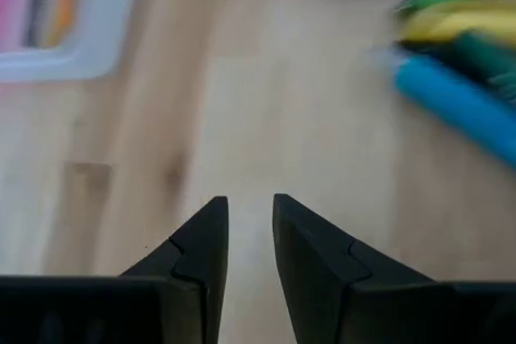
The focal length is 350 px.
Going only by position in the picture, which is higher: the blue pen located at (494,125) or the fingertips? The blue pen located at (494,125)
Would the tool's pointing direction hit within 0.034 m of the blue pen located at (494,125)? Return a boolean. False
